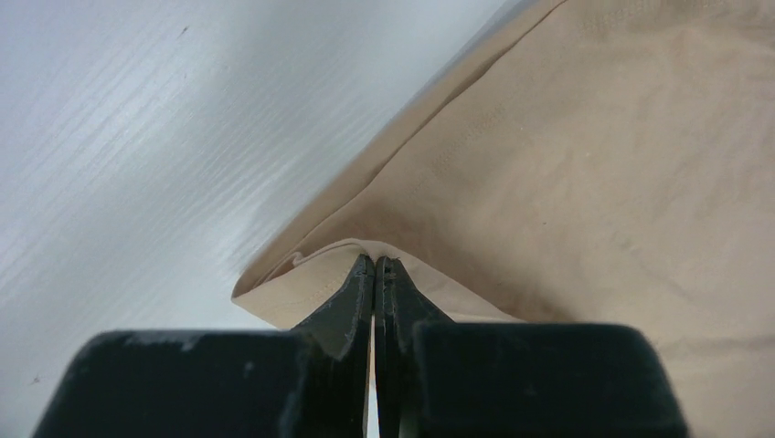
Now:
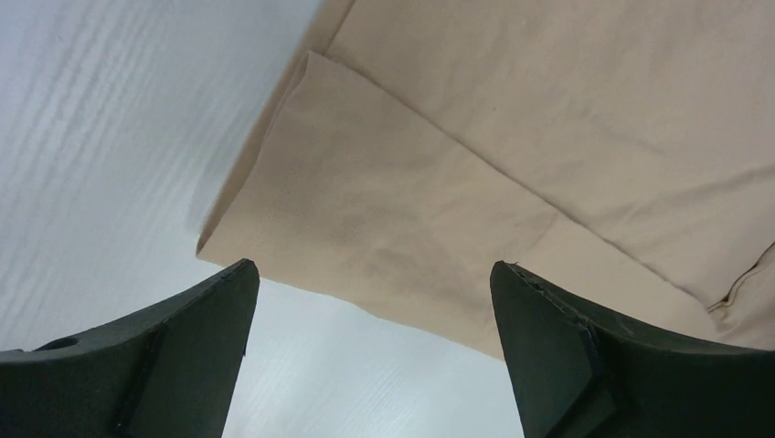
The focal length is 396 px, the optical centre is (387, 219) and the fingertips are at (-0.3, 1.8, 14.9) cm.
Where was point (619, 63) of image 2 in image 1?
[666, 208]
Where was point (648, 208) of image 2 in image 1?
[671, 348]
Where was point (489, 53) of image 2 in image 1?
[552, 173]
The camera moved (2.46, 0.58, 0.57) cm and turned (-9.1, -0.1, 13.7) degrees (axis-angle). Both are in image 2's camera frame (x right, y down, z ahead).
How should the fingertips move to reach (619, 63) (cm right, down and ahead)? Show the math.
Match in image 1: (666, 208)
Lens distortion: small
With the camera's turn undone = (666, 208) rotated by (9.1, 0.1, -13.7) degrees = (657, 76)
Parallax in x = 657 - 619 = 38 px
Pixels from centre = 657 - 387 = 270 px
Depth = (focal length · move right - pixels from centre · move ahead) / parallax = (396 · 2.46 - 270 · 0.57) / 38 = (974.16 - 153.9) / 38 = 820.26 / 38 = 21.6 cm
Right of the camera ≈ 12.8 cm
Down from the camera ≈ -8.7 cm
Offset = (right, down, depth) - fingertips = (12.8, -8.7, 21.6) - (-0.3, 1.8, 14.9) = (13.1, -10.5, 6.7) cm
Between the fingers? no
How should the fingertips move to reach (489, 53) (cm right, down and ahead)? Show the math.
Match in image 1: (552, 173)
Lens distortion: small
With the camera's turn undone = (552, 173) rotated by (9.1, 0.1, -13.7) degrees = (536, 68)
Parallax in x = 536 - 489 = 47 px
Pixels from centre = 536 - 387 = 149 px
Depth = (focal length · move right - pixels from centre · move ahead) / parallax = (396 · 2.46 - 149 · 0.57) / 47 = (974.16 - 84.93) / 47 = 889.23 / 47 = 18.9 cm
Right of the camera = (x - centre x) · depth / focal length = (489 - 387) · 18.9 / 396 = 4.9 cm
Down from the camera = (y - centre y) · depth / focal length = (53 - 219) · 18.9 / 396 = -7.9 cm
Offset = (right, down, depth) - fingertips = (4.9, -7.9, 18.9) - (-0.3, 1.8, 14.9) = (5.2, -9.7, 4.0) cm
Between the fingers? no
